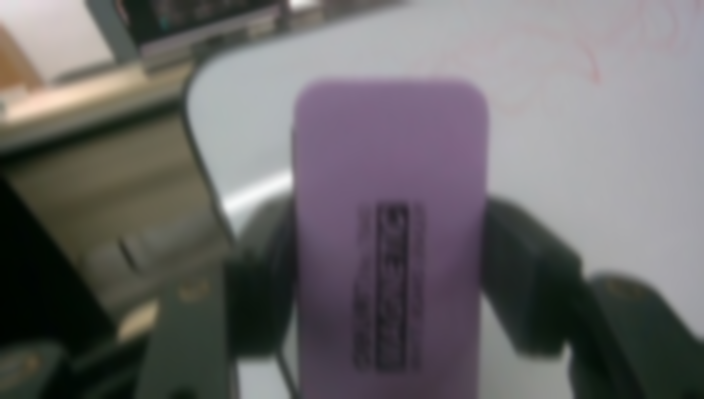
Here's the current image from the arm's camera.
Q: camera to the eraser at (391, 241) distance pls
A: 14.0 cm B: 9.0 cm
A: B: 9.0 cm
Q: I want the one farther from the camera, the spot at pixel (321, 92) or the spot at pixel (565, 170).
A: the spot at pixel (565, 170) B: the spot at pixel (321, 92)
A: A: the spot at pixel (565, 170)
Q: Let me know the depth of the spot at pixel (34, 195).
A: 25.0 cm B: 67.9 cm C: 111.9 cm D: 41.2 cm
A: C: 111.9 cm
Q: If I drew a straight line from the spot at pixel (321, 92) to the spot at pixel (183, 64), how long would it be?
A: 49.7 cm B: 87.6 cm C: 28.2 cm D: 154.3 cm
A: D: 154.3 cm
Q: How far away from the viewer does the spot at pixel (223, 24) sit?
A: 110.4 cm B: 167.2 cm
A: B: 167.2 cm
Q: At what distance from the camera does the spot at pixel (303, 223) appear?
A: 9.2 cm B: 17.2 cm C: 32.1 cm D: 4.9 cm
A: A: 9.2 cm
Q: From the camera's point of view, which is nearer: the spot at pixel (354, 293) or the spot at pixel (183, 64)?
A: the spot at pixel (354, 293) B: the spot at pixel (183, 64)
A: A: the spot at pixel (354, 293)
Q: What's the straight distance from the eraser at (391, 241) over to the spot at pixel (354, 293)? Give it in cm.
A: 1.6 cm.
